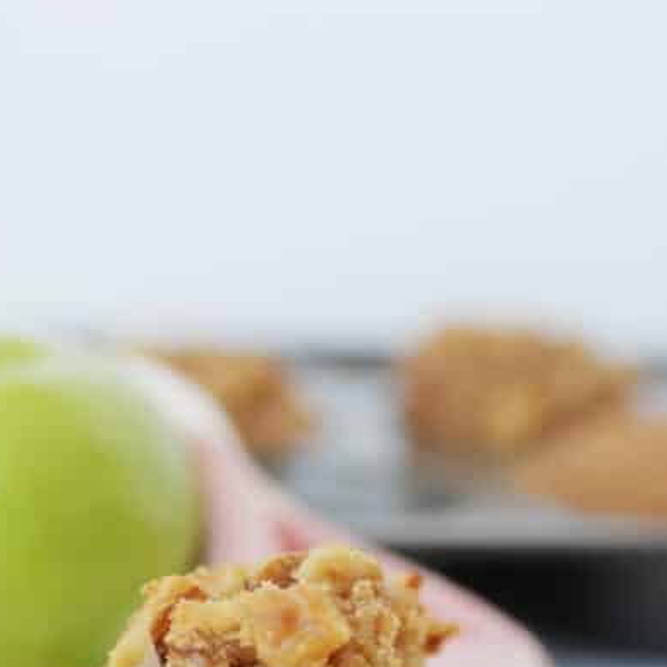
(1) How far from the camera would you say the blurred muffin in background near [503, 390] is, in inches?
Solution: 31.3 inches
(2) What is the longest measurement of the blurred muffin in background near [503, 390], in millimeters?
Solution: 66 millimeters
